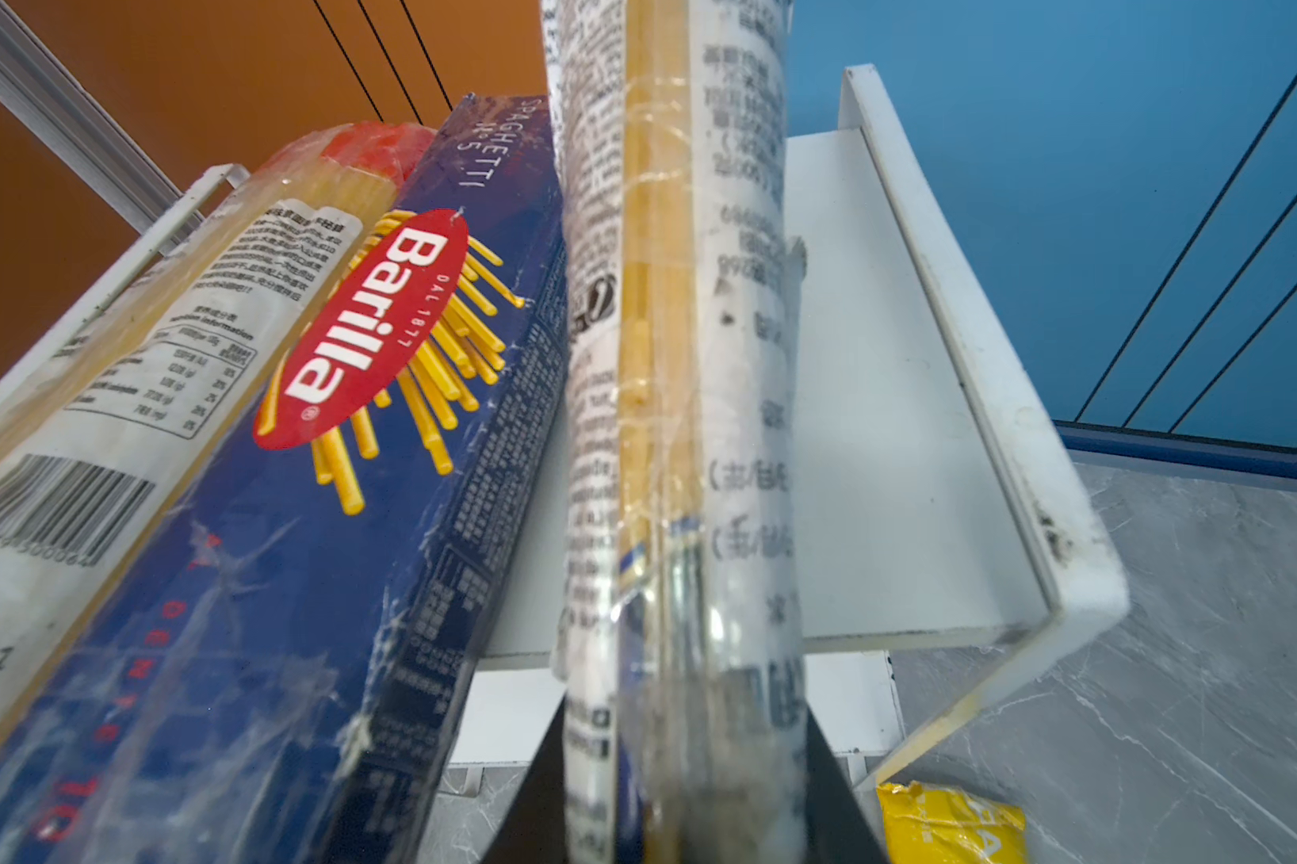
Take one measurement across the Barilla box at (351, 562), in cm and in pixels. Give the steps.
Real size ≈ 6.4 cm
Endpoints: (210, 462), (479, 653)
Size in pixels = sqrt((479 - 210)^2 + (653 - 462)^2) = 330 px
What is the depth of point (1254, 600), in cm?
40.2
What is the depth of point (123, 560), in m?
0.124
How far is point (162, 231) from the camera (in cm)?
21.3
